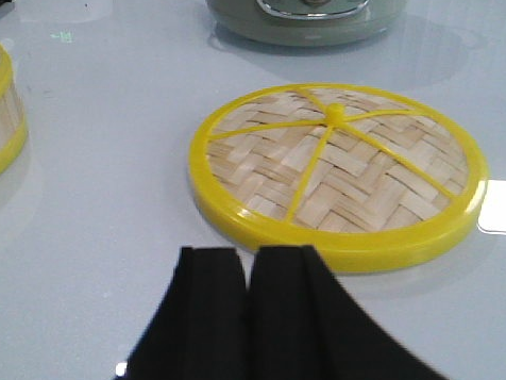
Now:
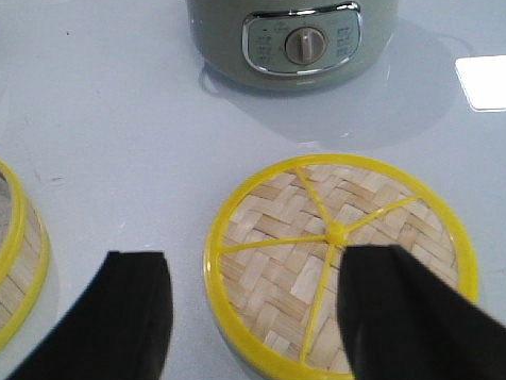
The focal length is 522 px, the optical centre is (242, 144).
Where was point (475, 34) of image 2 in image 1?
[485, 28]
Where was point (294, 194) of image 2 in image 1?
[295, 100]
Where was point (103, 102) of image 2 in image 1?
[109, 48]
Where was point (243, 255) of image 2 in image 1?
[234, 139]
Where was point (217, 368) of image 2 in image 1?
[190, 237]
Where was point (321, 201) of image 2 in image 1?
[322, 103]
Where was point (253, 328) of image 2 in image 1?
[236, 193]
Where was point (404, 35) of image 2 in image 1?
[414, 25]
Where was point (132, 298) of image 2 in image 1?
on the gripper
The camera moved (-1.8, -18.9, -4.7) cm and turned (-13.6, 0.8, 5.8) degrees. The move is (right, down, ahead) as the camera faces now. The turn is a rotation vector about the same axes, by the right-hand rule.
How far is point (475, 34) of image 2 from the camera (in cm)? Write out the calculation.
In image 1: (485, 28)
Lens distortion: small
Corrected for the turn = (485, 28) rotated by (13.6, -0.8, -5.8) degrees = (478, -137)
Parallax in y = -137 - 34 = -171 px
Pixels from centre = -137 - 144 = -281 px
Depth = (focal length * move down - pixels from centre * move ahead) / parallax = (522 * (-18.9) - (-281) * (-4.7)) / (-171) = (-9865.8 - 1320.7) / (-171) = -11186.5 / (-171) = 65.4 cm
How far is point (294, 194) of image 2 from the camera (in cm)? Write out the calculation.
In image 1: (295, 100)
Lens distortion: small
Corrected for the turn = (295, 100) rotated by (13.6, -0.8, -5.8) degrees = (279, -35)
Parallax in y = -35 - 194 = -229 px
Pixels from centre = -35 - 144 = -179 px
Depth = (focal length * move down - pixels from centre * move ahead) / parallax = (522 * (-18.9) - (-179) * (-4.7)) / (-229) = (-9865.8 - 841.3) / (-229) = -10707.1 / (-229) = 46.8 cm
